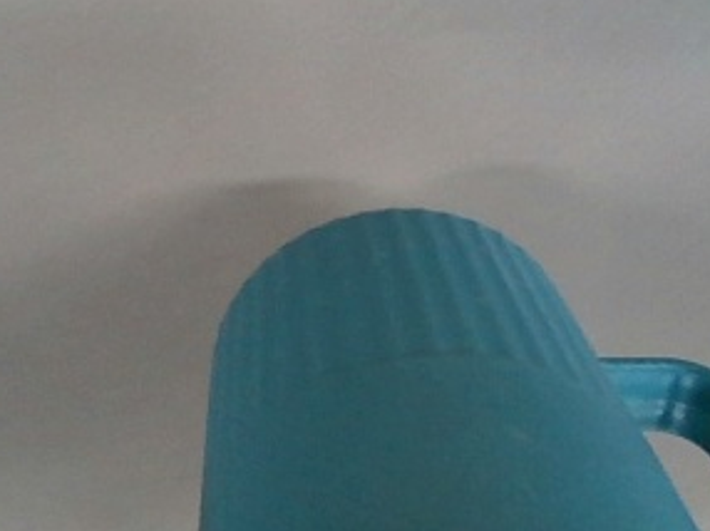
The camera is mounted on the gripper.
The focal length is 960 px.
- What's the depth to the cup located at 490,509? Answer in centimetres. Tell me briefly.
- It's about 11.8 cm away.
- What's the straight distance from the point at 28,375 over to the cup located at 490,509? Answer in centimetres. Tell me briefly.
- Close to 18.2 cm.
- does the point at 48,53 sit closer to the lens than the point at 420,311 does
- nope
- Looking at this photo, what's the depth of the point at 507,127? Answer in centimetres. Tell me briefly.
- About 24.9 cm from the camera.
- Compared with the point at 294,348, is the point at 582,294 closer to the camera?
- nope
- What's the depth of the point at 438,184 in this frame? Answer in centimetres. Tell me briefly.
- I'd say 25.2 cm.
